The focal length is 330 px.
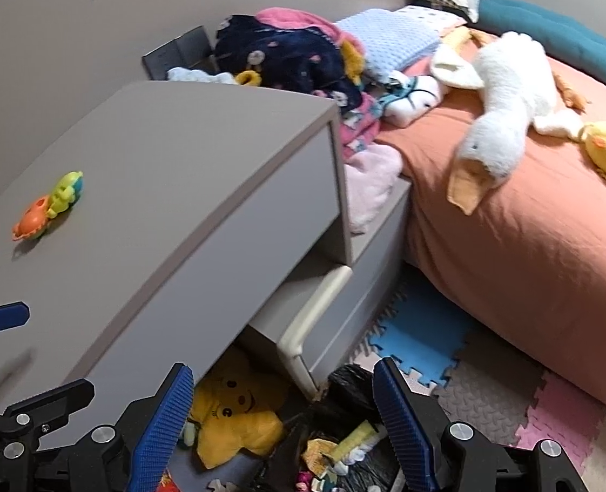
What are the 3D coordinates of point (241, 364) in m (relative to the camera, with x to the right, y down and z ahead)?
(-0.163, 0.317, 0.838)

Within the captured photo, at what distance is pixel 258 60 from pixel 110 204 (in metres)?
0.428

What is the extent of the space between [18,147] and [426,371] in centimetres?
112.5

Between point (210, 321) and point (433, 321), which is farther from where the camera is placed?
point (433, 321)

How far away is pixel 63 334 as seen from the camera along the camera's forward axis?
0.216 meters

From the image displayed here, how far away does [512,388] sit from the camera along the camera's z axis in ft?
2.470

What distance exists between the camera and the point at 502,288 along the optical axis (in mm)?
699

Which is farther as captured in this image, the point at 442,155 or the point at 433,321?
the point at 433,321

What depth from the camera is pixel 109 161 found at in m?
0.366

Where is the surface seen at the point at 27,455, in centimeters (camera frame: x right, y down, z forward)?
(-7.3, 5.3, 5.1)

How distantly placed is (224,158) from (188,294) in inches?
5.32

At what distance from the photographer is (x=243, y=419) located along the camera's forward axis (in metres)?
0.760

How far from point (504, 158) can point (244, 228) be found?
540mm

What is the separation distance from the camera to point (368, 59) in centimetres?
70.3

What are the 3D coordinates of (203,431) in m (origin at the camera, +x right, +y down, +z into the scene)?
(-0.249, 0.465, 0.715)

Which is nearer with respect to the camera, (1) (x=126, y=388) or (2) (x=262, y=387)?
(1) (x=126, y=388)

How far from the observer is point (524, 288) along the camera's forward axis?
648mm

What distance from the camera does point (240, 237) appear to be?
31.4 cm

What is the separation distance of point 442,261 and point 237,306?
23.90 inches

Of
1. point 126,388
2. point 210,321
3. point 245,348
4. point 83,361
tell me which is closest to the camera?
point 83,361

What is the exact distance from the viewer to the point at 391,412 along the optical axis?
92mm

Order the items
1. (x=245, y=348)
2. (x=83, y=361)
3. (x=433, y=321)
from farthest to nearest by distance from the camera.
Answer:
(x=433, y=321) > (x=245, y=348) > (x=83, y=361)

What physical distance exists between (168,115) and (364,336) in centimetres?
79.3
